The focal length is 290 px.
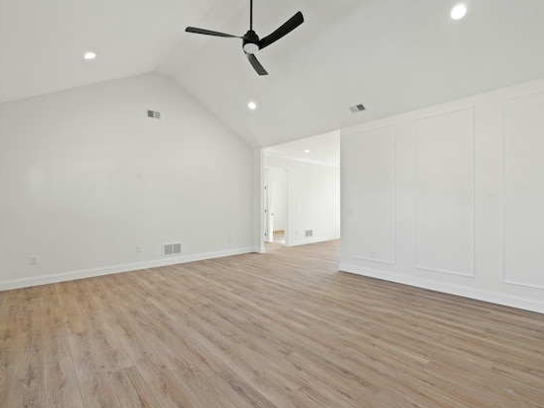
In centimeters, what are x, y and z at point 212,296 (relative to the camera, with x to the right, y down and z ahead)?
(-82, 128, 408)

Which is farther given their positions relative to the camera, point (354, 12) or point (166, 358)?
point (354, 12)

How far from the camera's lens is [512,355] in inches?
95.7

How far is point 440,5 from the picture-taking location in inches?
115

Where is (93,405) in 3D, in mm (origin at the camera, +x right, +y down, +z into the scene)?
(-1136, 1283, 1890)

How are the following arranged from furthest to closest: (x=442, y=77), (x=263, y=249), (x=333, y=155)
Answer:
(x=333, y=155) → (x=263, y=249) → (x=442, y=77)

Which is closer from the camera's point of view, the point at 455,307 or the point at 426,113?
the point at 455,307

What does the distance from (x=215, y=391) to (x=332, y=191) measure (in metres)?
8.74

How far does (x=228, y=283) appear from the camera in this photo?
470cm

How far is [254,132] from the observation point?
6.68 meters

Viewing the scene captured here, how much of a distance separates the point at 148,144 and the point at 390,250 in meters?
4.94

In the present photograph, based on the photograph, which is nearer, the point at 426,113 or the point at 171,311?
the point at 171,311

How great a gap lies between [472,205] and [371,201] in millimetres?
1513

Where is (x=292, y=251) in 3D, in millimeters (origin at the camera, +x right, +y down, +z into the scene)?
(542, 1258, 7688)

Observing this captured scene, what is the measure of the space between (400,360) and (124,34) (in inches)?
185

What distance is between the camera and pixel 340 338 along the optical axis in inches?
108

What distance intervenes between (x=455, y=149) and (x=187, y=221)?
5114 mm

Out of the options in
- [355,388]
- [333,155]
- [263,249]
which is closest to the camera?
[355,388]

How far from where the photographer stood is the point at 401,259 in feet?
15.2

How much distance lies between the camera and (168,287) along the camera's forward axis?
4.52 meters

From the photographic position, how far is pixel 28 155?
462cm

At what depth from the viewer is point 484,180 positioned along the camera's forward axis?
3.77m

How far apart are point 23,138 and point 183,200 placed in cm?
277
